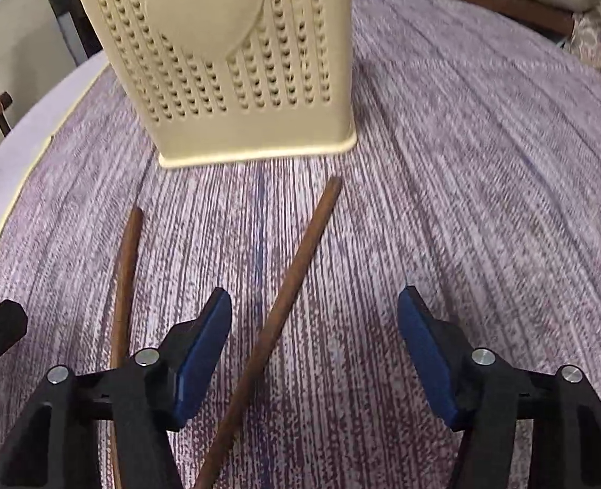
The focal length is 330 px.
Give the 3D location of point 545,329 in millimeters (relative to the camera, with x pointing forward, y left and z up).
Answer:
(113, -108, -42)

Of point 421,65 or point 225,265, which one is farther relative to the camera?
point 421,65

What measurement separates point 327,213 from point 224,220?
0.181 feet

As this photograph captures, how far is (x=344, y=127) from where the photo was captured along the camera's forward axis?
17.9cm

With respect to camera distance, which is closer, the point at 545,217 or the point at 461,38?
the point at 545,217

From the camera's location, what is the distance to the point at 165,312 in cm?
14.6

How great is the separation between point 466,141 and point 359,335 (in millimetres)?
141

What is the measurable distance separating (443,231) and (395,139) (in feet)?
0.240

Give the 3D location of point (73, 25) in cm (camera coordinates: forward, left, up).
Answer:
(64.2, 70.5, 63.0)

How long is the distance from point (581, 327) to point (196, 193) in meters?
0.220

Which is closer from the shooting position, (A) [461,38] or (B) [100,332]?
(B) [100,332]

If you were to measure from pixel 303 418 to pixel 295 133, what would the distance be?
0.483 feet

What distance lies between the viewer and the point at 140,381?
0.068 meters

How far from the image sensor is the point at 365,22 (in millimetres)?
315

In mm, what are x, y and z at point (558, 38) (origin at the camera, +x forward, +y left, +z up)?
(397, -515, 393)

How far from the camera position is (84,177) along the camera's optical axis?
0.217 meters

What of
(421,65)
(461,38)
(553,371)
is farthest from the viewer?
(461,38)

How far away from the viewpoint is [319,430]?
11.0 cm

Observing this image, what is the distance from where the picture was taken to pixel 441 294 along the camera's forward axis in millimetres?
133

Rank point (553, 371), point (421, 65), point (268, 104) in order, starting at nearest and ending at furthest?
point (553, 371), point (268, 104), point (421, 65)

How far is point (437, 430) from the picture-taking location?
102mm

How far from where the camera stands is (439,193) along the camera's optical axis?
16.3cm

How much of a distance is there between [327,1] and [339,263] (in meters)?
0.118
